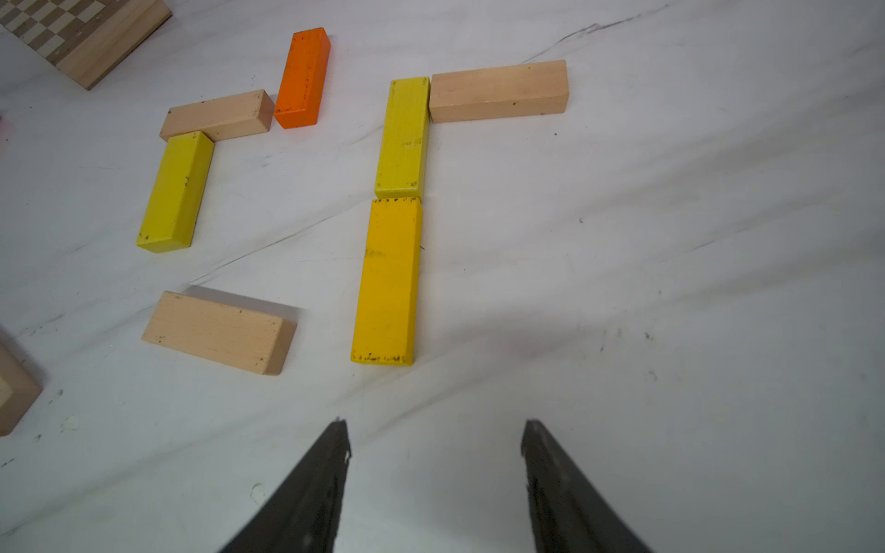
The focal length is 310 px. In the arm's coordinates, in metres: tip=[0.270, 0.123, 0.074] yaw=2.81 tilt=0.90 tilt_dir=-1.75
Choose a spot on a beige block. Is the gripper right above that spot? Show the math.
Beige block: at (218, 330)
Where the gripper would land: (455, 432)
Error right in the image ≈ -0.132 m
Error up in the image ≈ 0.046 m
Image right, in the arm's axes = (cos(yaw), sin(yaw)) = (cos(2.81), sin(2.81)) = (-0.946, 0.326)
Image up, in the arm's axes = (-sin(yaw), cos(yaw)) = (-0.326, -0.946)
Move = error right × image right + error up × image up = -0.132 × (-0.946, 0.326) + 0.046 × (-0.326, -0.946) = (0.110, -0.087) m
Target = tip + move = (0.270, 0.123) + (0.110, -0.087) = (0.380, 0.036) m
Length of the move = √(0.110² + (-0.087)²) = 0.140 m
Lined up (within 0.02 m)? 0.140 ≥ 0.02, so no
